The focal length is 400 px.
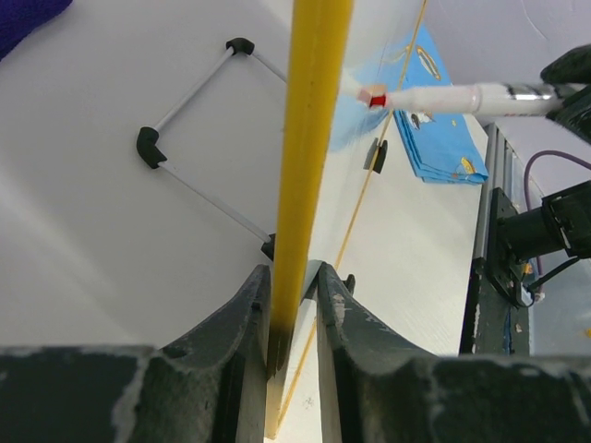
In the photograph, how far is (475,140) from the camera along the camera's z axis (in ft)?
2.13

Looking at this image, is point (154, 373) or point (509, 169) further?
point (509, 169)

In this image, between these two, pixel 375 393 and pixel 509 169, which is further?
pixel 509 169

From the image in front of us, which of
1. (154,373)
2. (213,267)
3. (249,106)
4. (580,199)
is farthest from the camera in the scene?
(580,199)

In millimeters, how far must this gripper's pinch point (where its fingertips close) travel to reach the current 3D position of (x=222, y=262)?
107

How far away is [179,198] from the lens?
0.796ft

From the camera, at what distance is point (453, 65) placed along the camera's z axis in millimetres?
731

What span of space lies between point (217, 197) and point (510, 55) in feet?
2.16

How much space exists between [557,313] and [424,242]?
1.179 feet

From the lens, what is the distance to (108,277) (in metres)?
0.20

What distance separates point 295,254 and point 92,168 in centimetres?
17.6

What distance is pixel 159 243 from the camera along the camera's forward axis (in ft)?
0.73

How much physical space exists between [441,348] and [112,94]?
342 millimetres

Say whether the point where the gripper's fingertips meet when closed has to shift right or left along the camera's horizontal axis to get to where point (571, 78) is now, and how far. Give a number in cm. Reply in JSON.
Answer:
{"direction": "right", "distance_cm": 8.9}

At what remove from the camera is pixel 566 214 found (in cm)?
47.5

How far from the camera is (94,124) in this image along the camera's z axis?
0.732 ft

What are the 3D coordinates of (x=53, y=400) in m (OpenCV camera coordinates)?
(-0.019, 0.014, 0.031)

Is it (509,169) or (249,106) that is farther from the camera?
(509,169)

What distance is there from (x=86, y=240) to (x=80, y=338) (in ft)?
0.16

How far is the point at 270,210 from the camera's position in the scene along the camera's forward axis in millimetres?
289

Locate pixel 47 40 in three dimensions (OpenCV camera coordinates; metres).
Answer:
(-0.139, -0.102, 0.223)

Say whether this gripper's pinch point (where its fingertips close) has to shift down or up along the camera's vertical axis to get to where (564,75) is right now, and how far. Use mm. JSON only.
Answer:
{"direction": "up", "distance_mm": 66}

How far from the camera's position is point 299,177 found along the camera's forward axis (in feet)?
0.22

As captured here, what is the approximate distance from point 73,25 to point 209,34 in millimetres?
105

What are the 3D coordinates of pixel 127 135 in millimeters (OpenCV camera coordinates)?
(-99, -51, 235)

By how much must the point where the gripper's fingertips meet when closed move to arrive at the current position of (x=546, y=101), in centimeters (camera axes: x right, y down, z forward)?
(7.8, -5.6, -2.7)

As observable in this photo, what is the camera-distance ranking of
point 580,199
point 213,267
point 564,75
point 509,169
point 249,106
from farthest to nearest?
point 509,169
point 580,199
point 249,106
point 213,267
point 564,75
